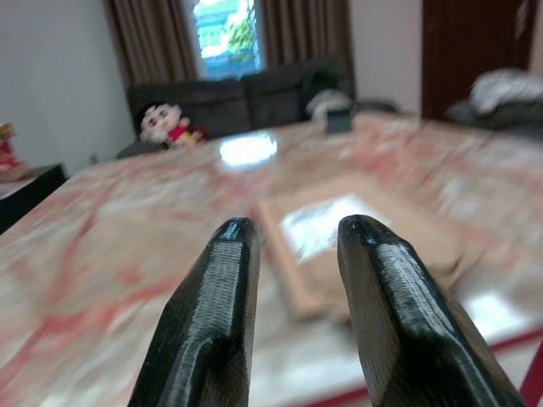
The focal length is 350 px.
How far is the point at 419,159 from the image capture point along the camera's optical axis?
0.60 meters

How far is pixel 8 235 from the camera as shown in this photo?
0.56 m

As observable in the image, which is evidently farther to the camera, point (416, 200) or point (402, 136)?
point (402, 136)

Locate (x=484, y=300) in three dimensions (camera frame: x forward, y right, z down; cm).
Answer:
(26.7, 16.6, 7.8)

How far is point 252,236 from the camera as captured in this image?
82 mm

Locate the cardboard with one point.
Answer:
[320,276]

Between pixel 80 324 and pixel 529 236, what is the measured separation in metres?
0.44

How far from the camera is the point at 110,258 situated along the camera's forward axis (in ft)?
1.41

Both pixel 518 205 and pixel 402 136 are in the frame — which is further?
pixel 402 136

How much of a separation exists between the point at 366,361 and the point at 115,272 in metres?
0.38

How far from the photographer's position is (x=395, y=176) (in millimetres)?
542

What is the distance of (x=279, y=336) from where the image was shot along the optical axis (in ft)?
0.86

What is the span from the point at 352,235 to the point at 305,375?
180mm

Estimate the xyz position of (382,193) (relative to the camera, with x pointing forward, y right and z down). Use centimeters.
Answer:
(43.7, 13.8, -0.9)

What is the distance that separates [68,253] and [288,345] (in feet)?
1.18

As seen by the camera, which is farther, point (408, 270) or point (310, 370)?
point (310, 370)

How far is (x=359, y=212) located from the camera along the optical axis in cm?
40.4

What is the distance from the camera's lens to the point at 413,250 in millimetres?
73
